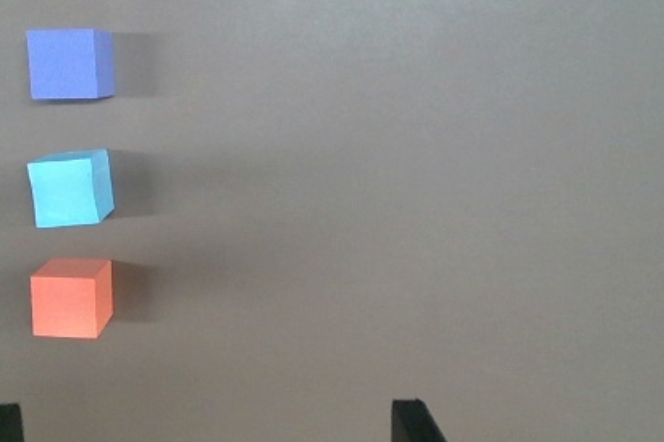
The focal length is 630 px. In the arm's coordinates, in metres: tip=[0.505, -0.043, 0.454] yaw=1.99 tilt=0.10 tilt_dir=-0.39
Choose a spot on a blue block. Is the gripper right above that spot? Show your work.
Blue block: at (71, 183)
Spot straight below the gripper: (267, 160)
Gap right in the image ~ -0.170 m
Gap up in the image ~ -0.008 m
Image right, in the arm's axes = (cos(yaw), sin(yaw)) = (cos(1.99), sin(1.99)) = (-0.407, 0.913)
Image up, in the arm's axes = (-sin(yaw), cos(yaw)) = (-0.913, -0.407)
Move = gap right * image right + gap up * image up = -0.170 * (-0.407, 0.913) + (-0.008) * (-0.913, -0.407) = (0.076, -0.152) m
New position = tip + move = (0.505, -0.043) + (0.076, -0.152) = (0.581, -0.195) m
Distance to move = sqrt(0.076**2 + (-0.152)**2) = 0.170 m
Lined up (within 0.02 m)? 0.170 >= 0.02, so no
